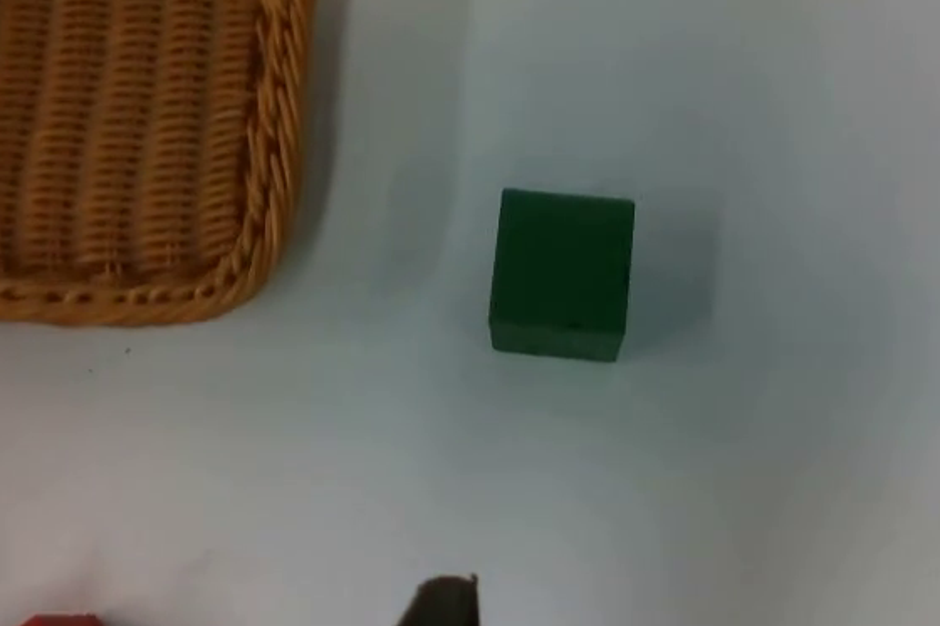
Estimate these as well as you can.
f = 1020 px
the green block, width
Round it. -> 5 centimetres.
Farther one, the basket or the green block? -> The basket.
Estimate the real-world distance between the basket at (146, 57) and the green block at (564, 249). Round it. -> 20 centimetres.
